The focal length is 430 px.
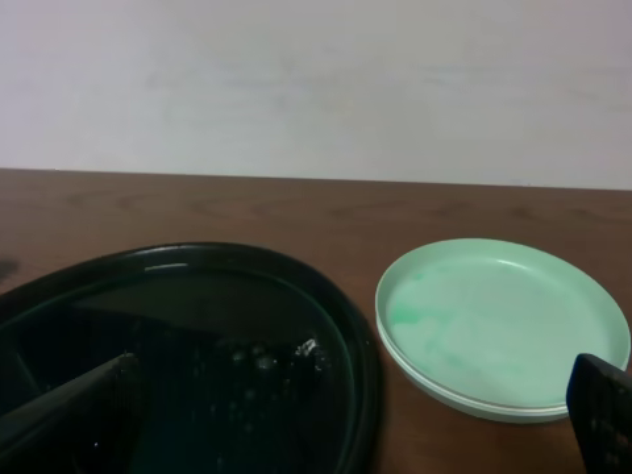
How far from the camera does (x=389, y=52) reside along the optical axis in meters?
0.517

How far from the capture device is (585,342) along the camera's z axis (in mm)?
293

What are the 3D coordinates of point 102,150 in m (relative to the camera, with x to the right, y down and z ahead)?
(-0.345, -0.140, 0.720)

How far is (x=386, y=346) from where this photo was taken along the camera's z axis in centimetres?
32.4

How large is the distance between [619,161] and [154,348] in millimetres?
562

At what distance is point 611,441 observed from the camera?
7.7 cm

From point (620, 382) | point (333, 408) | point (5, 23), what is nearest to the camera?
point (620, 382)

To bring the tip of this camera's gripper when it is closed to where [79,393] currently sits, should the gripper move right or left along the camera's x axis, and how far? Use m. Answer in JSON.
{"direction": "left", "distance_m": 0.049}

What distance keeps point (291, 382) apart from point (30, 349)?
0.715ft

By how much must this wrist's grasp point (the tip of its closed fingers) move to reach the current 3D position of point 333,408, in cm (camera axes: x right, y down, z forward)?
(0.5, 7.9, 18.7)

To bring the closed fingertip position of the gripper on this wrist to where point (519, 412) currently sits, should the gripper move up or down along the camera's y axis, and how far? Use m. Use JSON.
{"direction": "down", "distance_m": 0.070}

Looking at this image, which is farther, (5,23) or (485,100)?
(5,23)

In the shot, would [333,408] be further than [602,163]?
No

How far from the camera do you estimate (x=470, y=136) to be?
0.540m

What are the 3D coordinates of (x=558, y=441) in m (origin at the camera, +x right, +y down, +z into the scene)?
(0.148, 0.124, 0.247)

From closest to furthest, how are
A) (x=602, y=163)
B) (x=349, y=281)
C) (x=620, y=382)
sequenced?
(x=620, y=382) < (x=349, y=281) < (x=602, y=163)

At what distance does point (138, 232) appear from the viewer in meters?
0.514

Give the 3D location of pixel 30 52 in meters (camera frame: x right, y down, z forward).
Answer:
(-0.421, -0.275, 0.663)

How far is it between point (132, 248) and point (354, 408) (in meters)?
0.323

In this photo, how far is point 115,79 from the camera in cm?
64.6

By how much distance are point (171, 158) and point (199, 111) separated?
10.0 cm

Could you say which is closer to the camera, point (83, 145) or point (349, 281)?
point (349, 281)

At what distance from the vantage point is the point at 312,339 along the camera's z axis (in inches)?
13.27

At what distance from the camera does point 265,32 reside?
1.798ft

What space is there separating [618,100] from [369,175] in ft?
1.047

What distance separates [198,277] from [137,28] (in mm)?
388

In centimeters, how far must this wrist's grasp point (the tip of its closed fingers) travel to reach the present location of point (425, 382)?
19.8
